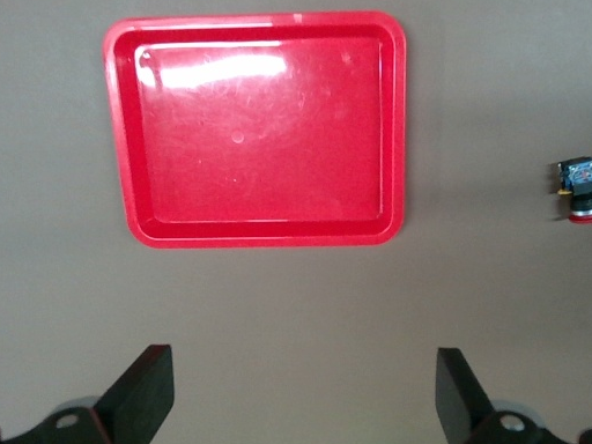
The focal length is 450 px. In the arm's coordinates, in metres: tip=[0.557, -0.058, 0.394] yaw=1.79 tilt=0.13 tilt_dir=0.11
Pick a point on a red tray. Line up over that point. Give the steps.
Red tray: pixel (258, 124)
Going straight down, the gripper lands at: (329, 186)
Error right in the picture ≈ -0.082 m
Error up in the picture ≈ 0.078 m
Picture right, in the arm's axes = (cos(yaw), sin(yaw)) = (cos(1.79), sin(1.79)) = (-0.217, 0.976)
Picture up, in the arm's axes = (-sin(yaw), cos(yaw)) = (-0.976, -0.217)
Move = error right × picture right + error up × picture up = -0.082 × (-0.217, 0.976) + 0.078 × (-0.976, -0.217) = (-0.058, -0.097) m
New position = tip + move = (0.557, -0.058) + (-0.058, -0.097) = (0.499, -0.155) m
Length of the move = √((-0.058)² + (-0.097)²) = 0.113 m
Lined up before moving (within 0.02 m)? 0.113 ≥ 0.02, so no
